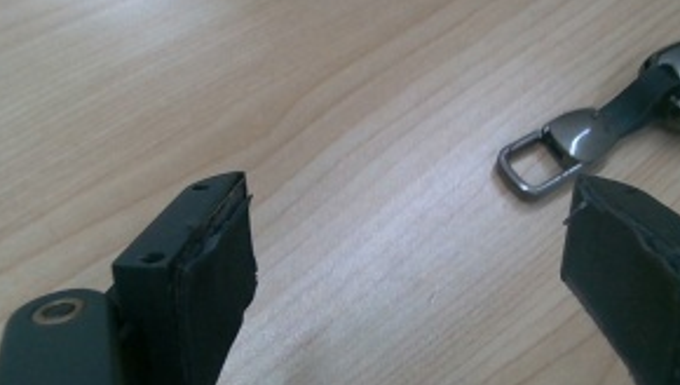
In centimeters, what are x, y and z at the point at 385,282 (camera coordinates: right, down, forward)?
(1.4, 2.8, 15.4)

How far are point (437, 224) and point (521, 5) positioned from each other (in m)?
0.109

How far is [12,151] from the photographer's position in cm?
18.0

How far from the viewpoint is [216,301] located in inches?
3.36

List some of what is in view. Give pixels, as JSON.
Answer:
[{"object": "ring", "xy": [531, 160]}]

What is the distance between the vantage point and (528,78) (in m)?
0.191

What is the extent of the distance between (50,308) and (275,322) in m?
0.083

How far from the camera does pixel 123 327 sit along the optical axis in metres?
0.073

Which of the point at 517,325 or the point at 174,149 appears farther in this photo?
the point at 174,149

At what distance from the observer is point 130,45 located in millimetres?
203

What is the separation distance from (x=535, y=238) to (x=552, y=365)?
0.040m

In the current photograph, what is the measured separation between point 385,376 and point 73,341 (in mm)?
95

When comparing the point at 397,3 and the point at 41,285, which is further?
the point at 397,3

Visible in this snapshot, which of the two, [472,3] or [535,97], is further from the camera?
[472,3]

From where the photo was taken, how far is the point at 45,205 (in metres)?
0.170

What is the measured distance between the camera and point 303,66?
19.6 centimetres

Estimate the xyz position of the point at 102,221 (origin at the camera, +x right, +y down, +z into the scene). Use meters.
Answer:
(-0.075, 0.010, 0.167)

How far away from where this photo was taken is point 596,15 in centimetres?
20.7
